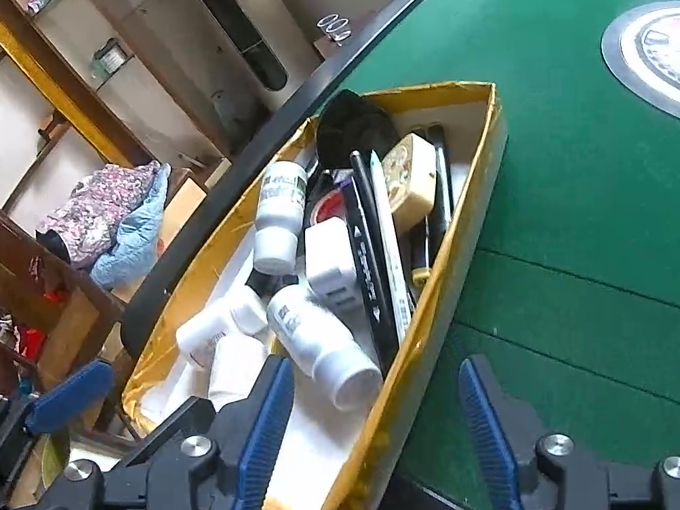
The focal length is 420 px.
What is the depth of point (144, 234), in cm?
134.6
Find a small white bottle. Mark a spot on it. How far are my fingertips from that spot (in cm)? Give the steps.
Where the fingertips would meet: pixel (382, 369), depth ~ 12.9 cm
Small white bottle: pixel (321, 344), depth ~ 20.4 cm
Forward = object depth - fingertip depth = 20.4 - 12.9 = 7.5 cm
Right of the fingertips ~ -3.0 cm
Down from the fingertips ~ 0.9 cm
Total distance = sqrt(forward**2 + right**2 + down**2) = sqrt(7.5**2 + (-3.0)**2 + 0.9**2) = 8.1 cm
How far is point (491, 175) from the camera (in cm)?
25.5
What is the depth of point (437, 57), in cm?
40.9
